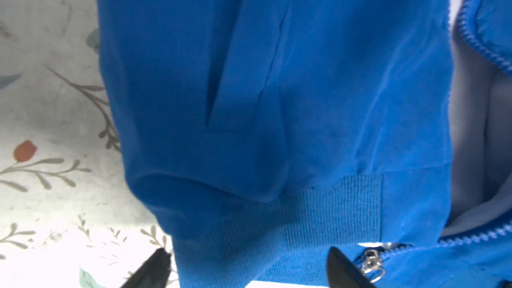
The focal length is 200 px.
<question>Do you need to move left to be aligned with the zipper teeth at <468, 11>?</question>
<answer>no</answer>
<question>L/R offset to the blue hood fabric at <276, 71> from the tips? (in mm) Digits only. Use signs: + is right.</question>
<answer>13</answer>
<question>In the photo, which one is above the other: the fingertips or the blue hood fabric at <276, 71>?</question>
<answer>the blue hood fabric at <276, 71></answer>
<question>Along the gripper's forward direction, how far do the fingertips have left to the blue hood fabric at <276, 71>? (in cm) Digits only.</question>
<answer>2.6</answer>
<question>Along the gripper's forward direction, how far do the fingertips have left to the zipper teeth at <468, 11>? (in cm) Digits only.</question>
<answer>7.1</answer>
